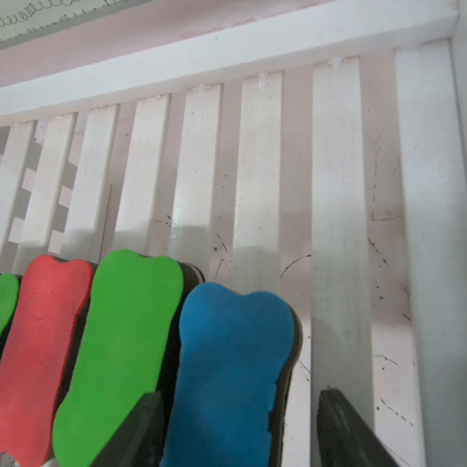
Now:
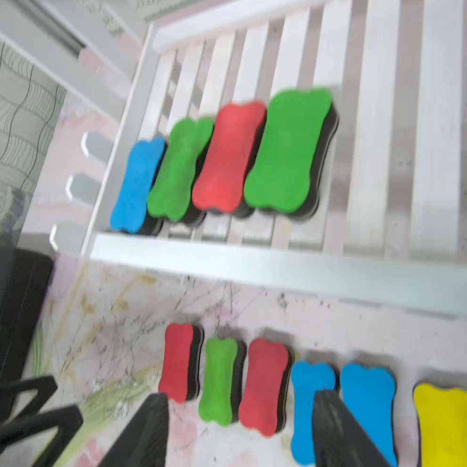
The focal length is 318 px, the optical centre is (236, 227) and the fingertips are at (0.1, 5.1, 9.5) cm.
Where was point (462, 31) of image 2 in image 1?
[364, 167]
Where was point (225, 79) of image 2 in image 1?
[58, 189]
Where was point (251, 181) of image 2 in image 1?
[63, 419]
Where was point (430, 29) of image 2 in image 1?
[322, 158]
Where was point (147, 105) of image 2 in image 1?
out of view
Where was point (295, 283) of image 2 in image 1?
out of view
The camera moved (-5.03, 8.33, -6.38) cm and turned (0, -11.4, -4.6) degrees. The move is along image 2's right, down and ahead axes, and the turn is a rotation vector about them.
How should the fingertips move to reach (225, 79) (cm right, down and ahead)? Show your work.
In image 1: (58, 189)
Lens distortion: small, but non-square pixels can throw off triangulation
Depth by eye ≈ 25.1 cm
Right of the camera ≈ -0.9 cm
Down from the camera ≈ -10.9 cm
Offset = (right, down, depth) − fingertips = (-0.9, -10.9, 25.1) − (0.1, 5.1, 9.5) = (-1.0, -16.0, 15.6) cm
Between the fingers? no
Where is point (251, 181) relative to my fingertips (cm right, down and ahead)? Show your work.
In image 1: (63, 419)
Lens distortion: small
With the camera's turn undone = (63, 419) rotated by (0, 11.4, 4.6) degrees = (125, 392)
Shift in y = 392 − 181 = 211 px
Pixels from centre = 392 − 227 = 165 px
Depth = (focal length × move down − pixels from centre × move ahead) ÷ shift = (318 × 8.33 − 165 × (-6.38)) ÷ 211 = (2648.94 − (-1052.7)) ÷ 211 = 3701.64 ÷ 211 = 17.5 cm
Right of the camera = (x − centre x) × depth ÷ focal length = (251 − 236) × 17.5 ÷ 318 = 0.8 cm
Down from the camera = (y − centre y) × depth ÷ focal length = (181 − 227) × 17.5 ÷ 318 = -2.5 cm
Offset = (right, down, depth) − fingertips = (0.8, -2.5, 17.5) − (0.1, 5.1, 9.5) = (0.7, -7.6, 8.0) cm
Between the fingers? no
